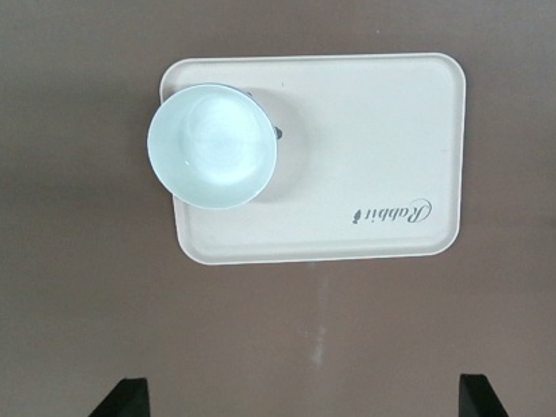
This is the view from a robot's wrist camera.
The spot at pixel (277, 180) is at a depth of five hundred sixty-one millimetres.
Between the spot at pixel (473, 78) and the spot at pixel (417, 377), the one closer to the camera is the spot at pixel (473, 78).
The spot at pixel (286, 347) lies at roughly six hundred thirty-one millimetres from the camera.
